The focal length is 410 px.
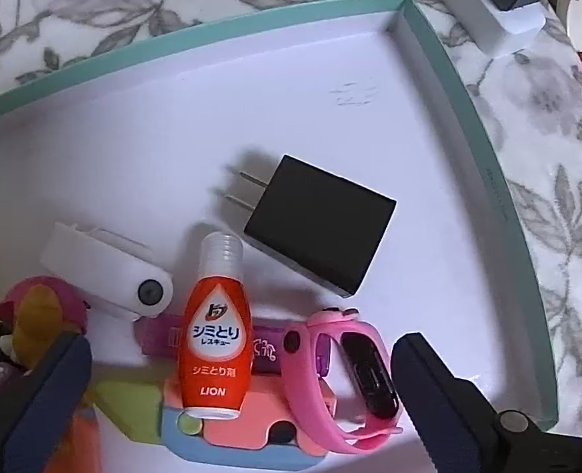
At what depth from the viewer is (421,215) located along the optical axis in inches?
7.68

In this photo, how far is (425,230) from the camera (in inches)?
7.64

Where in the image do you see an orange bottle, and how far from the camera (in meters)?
(214, 338), 0.144 meters

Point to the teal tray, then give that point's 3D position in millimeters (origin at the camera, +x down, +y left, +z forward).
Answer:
[477, 151], at (-40, -93, 184)

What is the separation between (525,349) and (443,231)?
74 millimetres

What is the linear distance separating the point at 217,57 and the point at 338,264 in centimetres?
12.5

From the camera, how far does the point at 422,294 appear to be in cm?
18.8

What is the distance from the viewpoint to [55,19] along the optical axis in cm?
20.3

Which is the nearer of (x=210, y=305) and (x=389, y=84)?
(x=210, y=305)

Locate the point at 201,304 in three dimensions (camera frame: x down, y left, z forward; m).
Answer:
(0.026, 0.033, 0.151)

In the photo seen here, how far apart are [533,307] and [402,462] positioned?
95 mm

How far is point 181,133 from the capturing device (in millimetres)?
193

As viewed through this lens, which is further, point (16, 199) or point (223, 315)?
point (16, 199)

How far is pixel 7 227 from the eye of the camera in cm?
17.8

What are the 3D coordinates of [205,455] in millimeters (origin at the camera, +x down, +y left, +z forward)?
(91, 33, 150)

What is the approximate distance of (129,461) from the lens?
6.41 inches

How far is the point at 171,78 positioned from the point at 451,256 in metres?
0.169

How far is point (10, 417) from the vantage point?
63 mm

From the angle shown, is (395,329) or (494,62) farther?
(494,62)
